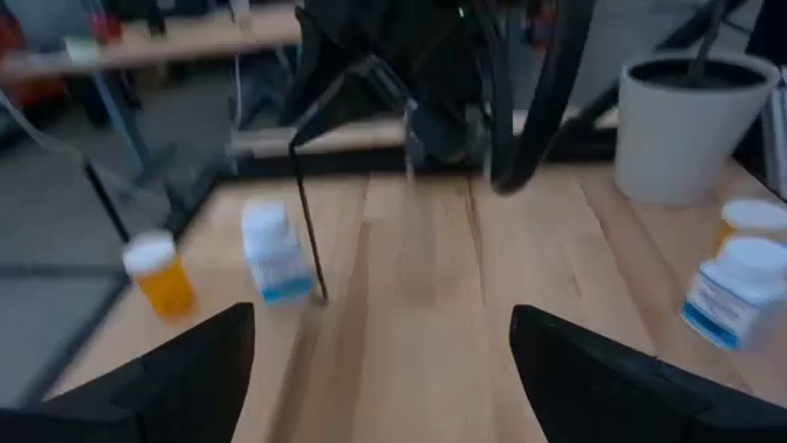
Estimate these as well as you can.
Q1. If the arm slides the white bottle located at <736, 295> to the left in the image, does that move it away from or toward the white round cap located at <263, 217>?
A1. Toward.

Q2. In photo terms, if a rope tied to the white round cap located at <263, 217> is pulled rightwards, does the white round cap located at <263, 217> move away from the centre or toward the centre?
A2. Toward the centre.

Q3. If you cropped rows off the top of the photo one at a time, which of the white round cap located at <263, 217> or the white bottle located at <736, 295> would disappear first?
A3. The white round cap.

